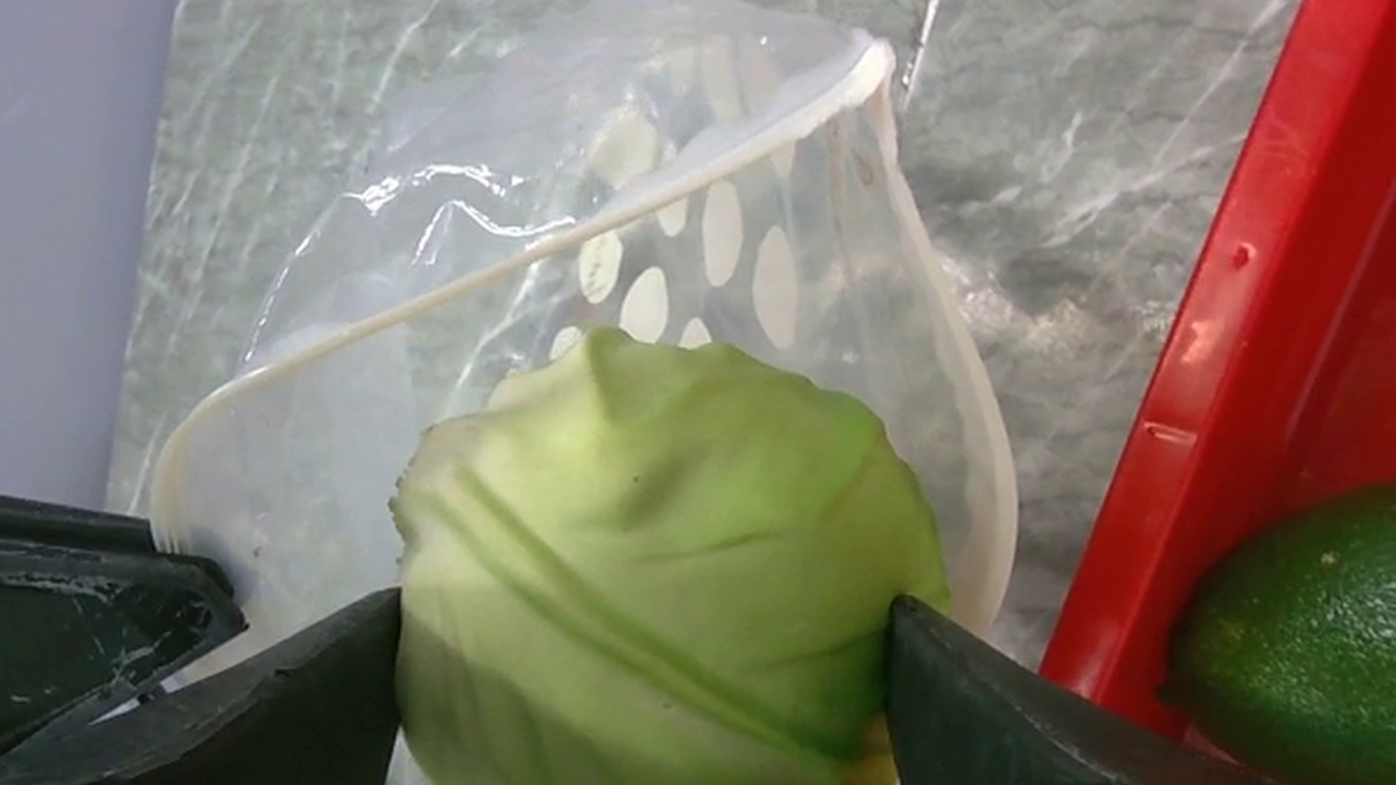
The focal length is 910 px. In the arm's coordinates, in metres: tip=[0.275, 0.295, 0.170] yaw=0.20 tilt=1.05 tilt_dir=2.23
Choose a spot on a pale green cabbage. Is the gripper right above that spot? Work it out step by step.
Pale green cabbage: at (667, 543)
Spot straight below the gripper: (641, 617)
Error right in the picture: about 0.019 m
Error up in the picture: about 0.013 m
Picture right, in the arm's axes = (cos(yaw), sin(yaw)) = (cos(0.20), sin(0.20)) = (0.980, 0.199)
Picture up, in the arm's axes = (-sin(yaw), cos(yaw)) = (-0.199, 0.980)
Move = error right * picture right + error up * picture up = 0.019 * (0.980, 0.199) + 0.013 * (-0.199, 0.980) = (0.016, 0.017) m
New position = tip + move = (0.275, 0.295) + (0.016, 0.017) = (0.291, 0.312) m
Distance to move = sqrt(0.016^2 + 0.017^2) = 0.023 m
Lined up (within 0.02 m)? 0.023 >= 0.02, so no
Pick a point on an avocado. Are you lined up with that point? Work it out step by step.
Avocado: at (1286, 635)
Spot straight below the gripper: (641, 617)
Error right in the picture: about 0.081 m
Error up in the picture: about -0.006 m
Picture right, in the arm's axes = (cos(yaw), sin(yaw)) = (cos(0.20), sin(0.20)) = (0.980, 0.199)
Picture up, in the arm's axes = (-sin(yaw), cos(yaw)) = (-0.199, 0.980)
Move = error right * picture right + error up * picture up = 0.081 * (0.980, 0.199) + (-0.006) * (-0.199, 0.980) = (0.081, 0.010) m
New position = tip + move = (0.275, 0.295) + (0.081, 0.010) = (0.356, 0.305) m
Distance to move = sqrt(0.081^2 + 0.010^2) = 0.082 m
Lined up (within 0.02 m)? 0.082 >= 0.02, so no
